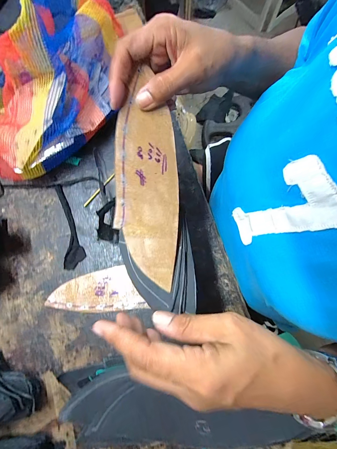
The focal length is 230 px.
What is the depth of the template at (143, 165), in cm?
23.2
